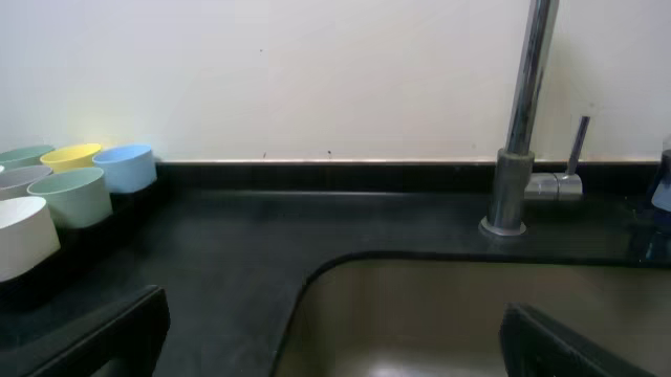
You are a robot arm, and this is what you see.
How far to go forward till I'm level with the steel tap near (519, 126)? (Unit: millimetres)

The steel tap near (519, 126): 270 mm.

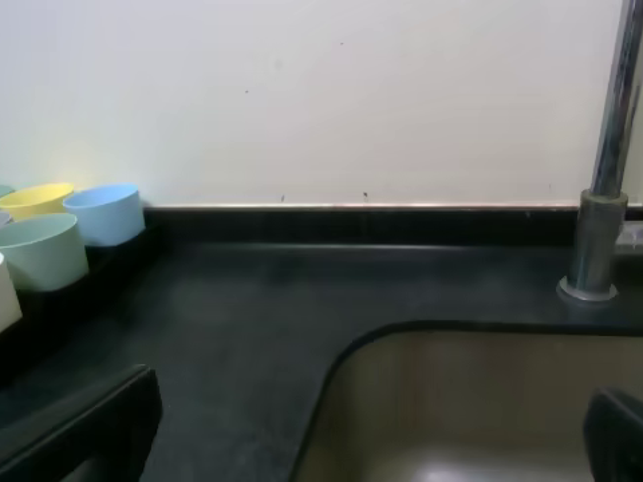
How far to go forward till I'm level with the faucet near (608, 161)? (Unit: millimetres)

The faucet near (608, 161): 271 mm.

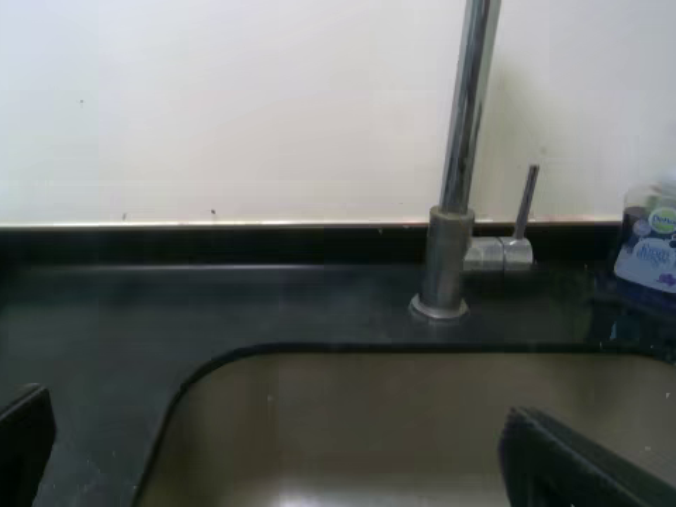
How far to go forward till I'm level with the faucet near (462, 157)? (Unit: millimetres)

The faucet near (462, 157): 283 mm.

